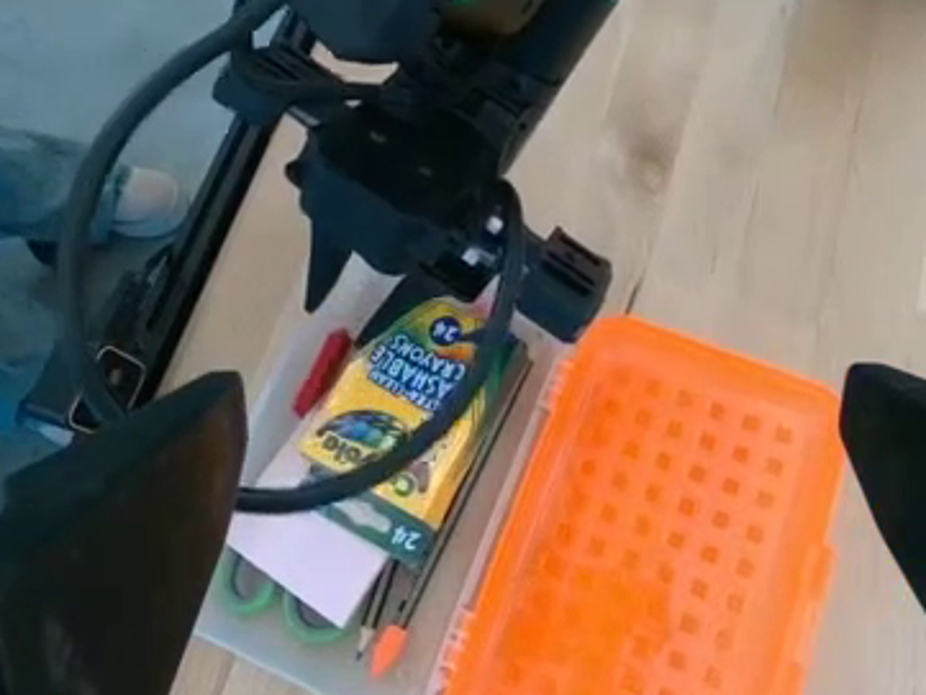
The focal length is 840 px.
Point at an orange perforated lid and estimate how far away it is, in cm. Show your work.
Location: (642, 624)
Edges: (511, 512), (813, 618)
Size in pixels = √((813 - 511)² + (618 - 512)²) = 320 px
Actual size ≈ 15.1 cm
Depth = focal length × actual size / size in pixels = 840 × 15.1 / 320 = 39.6 cm
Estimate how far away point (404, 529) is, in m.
0.393
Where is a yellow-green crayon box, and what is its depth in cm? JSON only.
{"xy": [404, 370], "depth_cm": 40.4}
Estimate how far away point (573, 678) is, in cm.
38.8
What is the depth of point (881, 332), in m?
0.442
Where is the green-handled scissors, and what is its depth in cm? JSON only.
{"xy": [255, 591], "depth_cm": 40.4}
